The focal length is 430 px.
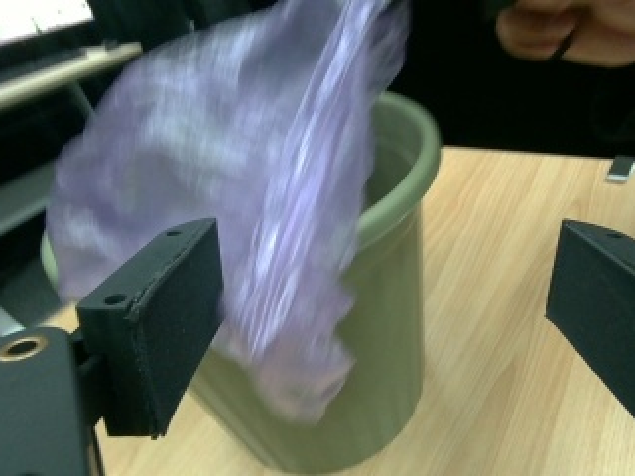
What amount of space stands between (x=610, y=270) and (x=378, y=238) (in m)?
0.105

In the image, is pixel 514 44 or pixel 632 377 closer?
pixel 632 377

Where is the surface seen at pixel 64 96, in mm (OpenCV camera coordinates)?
(-1095, -618, 1952)

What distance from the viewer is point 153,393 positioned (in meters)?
0.071

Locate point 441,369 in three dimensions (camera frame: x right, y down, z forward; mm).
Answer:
(99, 105, 335)

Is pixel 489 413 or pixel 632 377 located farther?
pixel 489 413

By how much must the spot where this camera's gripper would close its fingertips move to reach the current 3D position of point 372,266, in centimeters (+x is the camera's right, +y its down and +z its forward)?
(0.6, 1.1, 8.4)

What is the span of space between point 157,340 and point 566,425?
0.989 ft

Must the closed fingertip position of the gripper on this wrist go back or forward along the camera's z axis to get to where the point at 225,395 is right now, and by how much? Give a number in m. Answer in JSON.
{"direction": "forward", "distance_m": 0.117}

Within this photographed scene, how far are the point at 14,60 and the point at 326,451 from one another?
6.764 ft

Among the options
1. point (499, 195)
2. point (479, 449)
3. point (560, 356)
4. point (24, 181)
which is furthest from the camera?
point (24, 181)

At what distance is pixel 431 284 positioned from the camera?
41.3 cm

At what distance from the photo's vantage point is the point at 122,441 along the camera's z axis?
1.171 ft

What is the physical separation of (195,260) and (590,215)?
46.1 cm

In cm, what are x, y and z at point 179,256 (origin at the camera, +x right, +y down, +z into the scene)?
(-2.5, 0.3, 8.2)

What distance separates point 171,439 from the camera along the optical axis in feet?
1.134

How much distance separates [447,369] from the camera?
33.3 centimetres

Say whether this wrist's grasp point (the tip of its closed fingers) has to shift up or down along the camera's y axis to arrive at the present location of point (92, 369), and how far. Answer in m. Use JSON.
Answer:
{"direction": "down", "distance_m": 0.017}

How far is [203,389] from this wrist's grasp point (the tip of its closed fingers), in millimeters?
164

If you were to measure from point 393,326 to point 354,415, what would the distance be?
6.4 centimetres

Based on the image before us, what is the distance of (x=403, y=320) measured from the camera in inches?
9.59

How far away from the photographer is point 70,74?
1530mm

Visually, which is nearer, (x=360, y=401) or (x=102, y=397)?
(x=102, y=397)

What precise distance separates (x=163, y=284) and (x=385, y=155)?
235 millimetres

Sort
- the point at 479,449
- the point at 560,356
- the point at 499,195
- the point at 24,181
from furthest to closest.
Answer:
1. the point at 24,181
2. the point at 499,195
3. the point at 560,356
4. the point at 479,449

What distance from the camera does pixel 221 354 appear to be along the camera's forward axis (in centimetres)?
19.9

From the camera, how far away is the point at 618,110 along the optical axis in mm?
278
